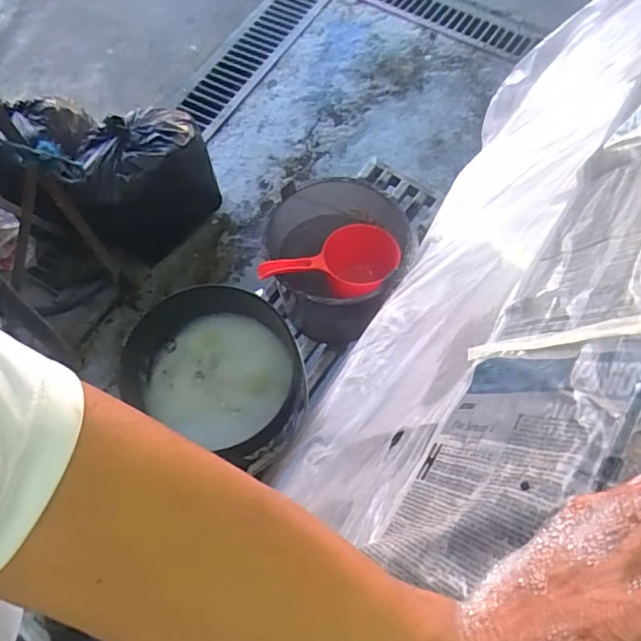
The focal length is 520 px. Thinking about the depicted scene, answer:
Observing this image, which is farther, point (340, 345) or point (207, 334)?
point (340, 345)

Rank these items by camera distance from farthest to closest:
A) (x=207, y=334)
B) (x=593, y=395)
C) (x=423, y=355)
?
(x=207, y=334) → (x=423, y=355) → (x=593, y=395)

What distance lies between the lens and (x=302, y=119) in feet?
7.814

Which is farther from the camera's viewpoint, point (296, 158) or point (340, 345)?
point (296, 158)

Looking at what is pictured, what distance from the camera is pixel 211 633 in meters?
0.208

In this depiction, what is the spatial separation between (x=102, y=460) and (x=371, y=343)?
26.86 inches

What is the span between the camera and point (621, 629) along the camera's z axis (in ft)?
0.694

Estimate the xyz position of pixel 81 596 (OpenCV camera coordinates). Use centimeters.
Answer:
(-9.3, 10.8, 20.1)

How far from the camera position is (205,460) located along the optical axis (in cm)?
22.1

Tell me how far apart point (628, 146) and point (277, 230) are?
77.3cm

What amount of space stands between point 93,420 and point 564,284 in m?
0.430

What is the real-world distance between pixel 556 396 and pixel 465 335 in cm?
21.3

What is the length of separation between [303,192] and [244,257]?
1.056 m

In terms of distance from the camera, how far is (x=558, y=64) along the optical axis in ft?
3.519

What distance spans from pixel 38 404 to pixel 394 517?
0.344 meters

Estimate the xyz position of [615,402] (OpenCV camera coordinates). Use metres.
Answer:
(0.192, 0.053, 0.335)

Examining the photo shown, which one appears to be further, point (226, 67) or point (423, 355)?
point (226, 67)

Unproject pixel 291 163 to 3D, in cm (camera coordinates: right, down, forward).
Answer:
(-12.9, -71.2, 233.5)

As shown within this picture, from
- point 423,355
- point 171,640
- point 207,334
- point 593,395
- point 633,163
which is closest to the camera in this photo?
point 171,640

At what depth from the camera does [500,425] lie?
407mm

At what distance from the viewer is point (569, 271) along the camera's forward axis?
0.491 m

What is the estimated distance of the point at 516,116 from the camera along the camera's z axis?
1.029 m

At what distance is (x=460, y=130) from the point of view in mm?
2563
